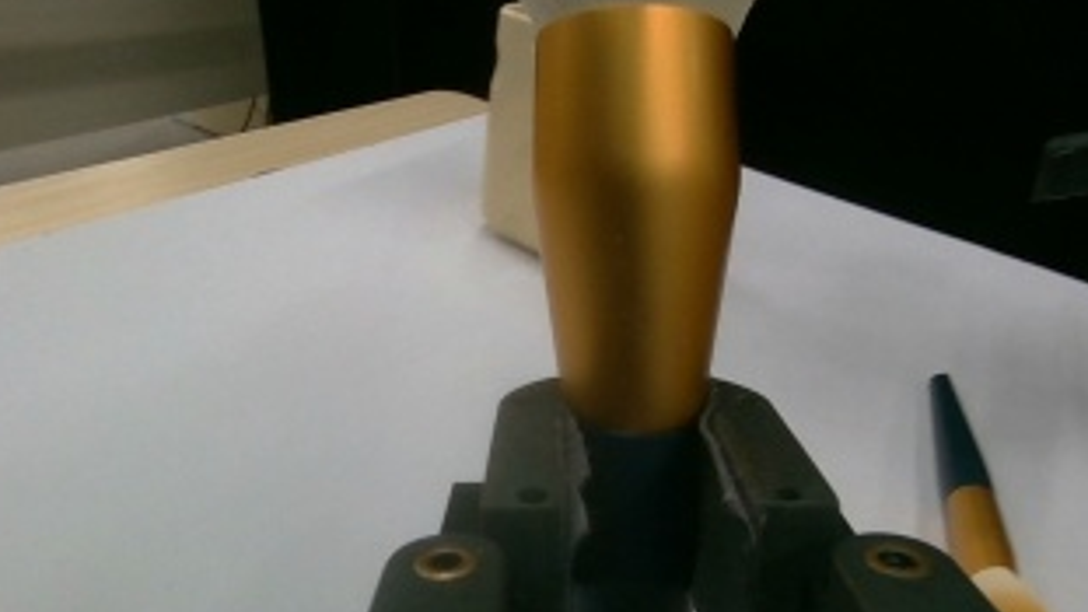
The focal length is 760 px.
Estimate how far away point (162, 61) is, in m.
1.493
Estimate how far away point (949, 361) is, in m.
0.372
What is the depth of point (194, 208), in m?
0.373
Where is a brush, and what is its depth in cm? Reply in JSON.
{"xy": [981, 547], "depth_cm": 24.3}
